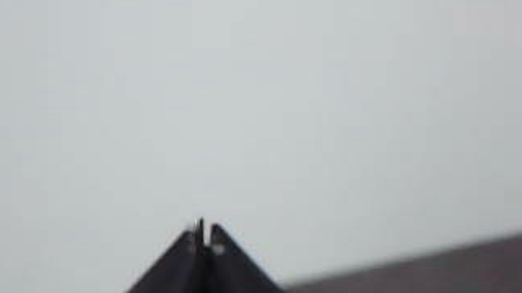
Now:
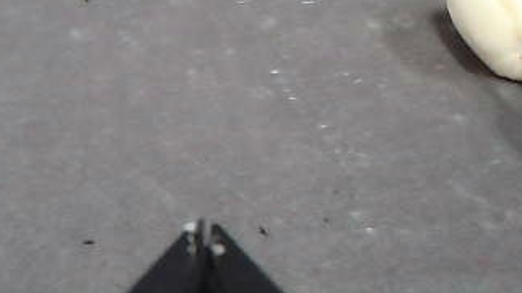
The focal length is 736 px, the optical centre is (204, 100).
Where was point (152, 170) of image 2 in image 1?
out of view
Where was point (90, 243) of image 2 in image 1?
out of view
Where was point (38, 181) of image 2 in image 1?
out of view
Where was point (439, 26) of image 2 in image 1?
out of view
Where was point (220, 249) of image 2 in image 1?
on the gripper
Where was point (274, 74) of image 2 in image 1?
out of view
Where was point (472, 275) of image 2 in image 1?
out of view
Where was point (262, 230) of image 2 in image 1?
out of view
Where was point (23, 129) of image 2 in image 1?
out of view
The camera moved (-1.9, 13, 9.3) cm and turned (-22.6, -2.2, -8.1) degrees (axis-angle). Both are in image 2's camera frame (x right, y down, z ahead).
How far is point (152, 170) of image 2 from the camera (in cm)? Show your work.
Match in image 1: out of view, so can't triangulate
Depth by eye ≈ 34.4 cm
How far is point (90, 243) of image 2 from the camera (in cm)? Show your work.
Match in image 1: out of view, so can't triangulate
Depth by eye ≈ 30.3 cm
